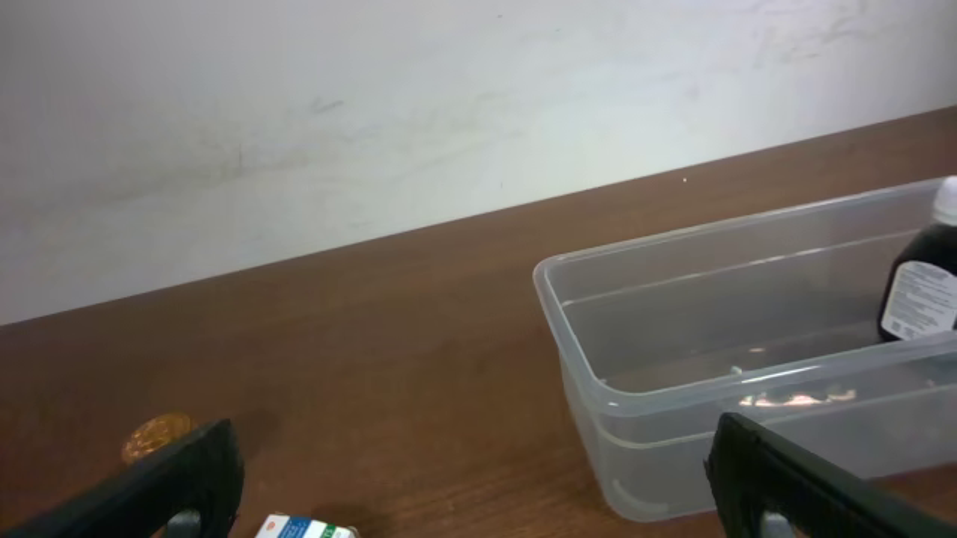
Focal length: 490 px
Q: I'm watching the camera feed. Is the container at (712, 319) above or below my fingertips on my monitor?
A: Above.
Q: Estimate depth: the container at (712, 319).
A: 333 millimeters.
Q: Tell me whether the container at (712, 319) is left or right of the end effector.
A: Right.
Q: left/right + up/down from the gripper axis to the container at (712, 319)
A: Right by 160 millimeters / down by 105 millimeters.
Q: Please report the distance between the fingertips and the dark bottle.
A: 323 millimeters.
